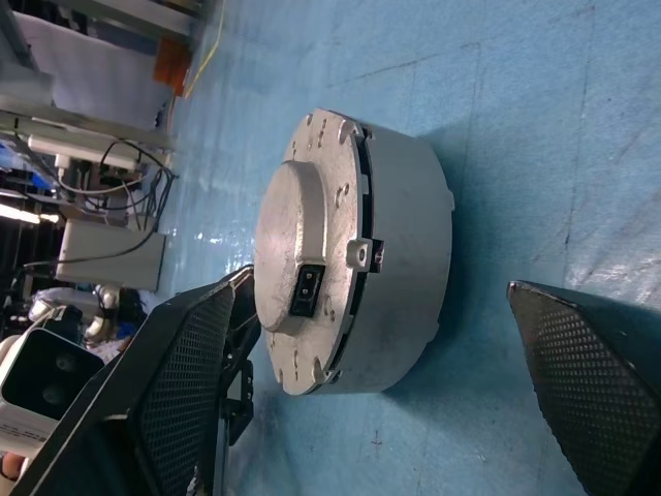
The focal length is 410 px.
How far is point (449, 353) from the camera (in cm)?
12.1
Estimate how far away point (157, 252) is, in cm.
67.3
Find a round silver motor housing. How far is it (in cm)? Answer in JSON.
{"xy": [352, 257], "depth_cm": 9.5}
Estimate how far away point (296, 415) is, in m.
0.202
